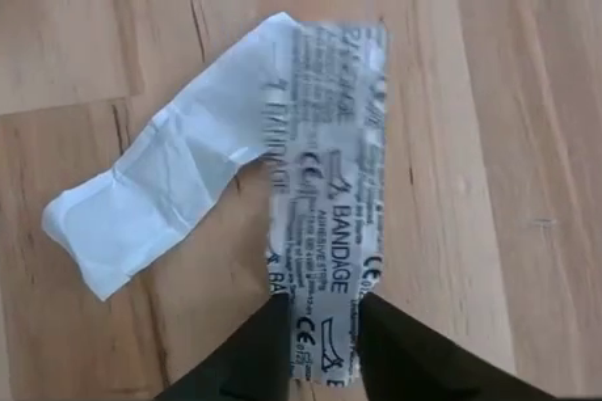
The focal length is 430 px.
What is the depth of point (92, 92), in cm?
9.7
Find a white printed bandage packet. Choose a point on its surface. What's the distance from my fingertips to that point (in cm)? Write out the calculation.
Where the fingertips would meet: pixel (329, 308), depth ~ 10.9 cm
White printed bandage packet: pixel (327, 92), depth ~ 9.1 cm
Forward = object depth - fingertip depth = 9.1 - 10.9 = -1.8 cm
Right of the fingertips ~ -0.2 cm
Down from the fingertips ~ -4.9 cm
Total distance = sqrt(forward**2 + right**2 + down**2) = sqrt((-1.8)**2 + (-0.2)**2 + (-4.9)**2) = 5.2 cm
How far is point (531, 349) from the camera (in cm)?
9.7
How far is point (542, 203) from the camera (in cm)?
9.7
